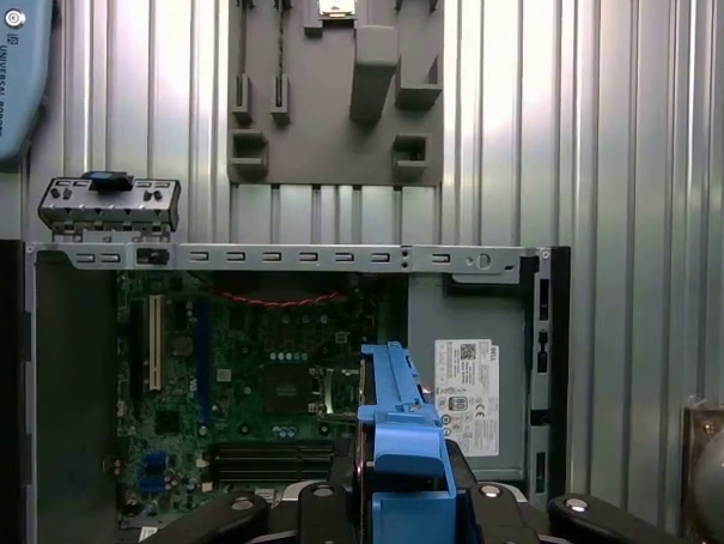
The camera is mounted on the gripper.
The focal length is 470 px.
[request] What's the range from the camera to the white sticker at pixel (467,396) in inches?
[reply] 12.2
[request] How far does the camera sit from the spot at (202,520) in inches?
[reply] 3.8
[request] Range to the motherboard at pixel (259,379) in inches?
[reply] 17.4
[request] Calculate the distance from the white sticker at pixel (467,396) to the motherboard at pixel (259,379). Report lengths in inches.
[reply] 8.4
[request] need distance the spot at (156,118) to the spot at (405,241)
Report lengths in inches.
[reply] 10.6
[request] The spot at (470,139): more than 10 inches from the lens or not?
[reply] Yes.
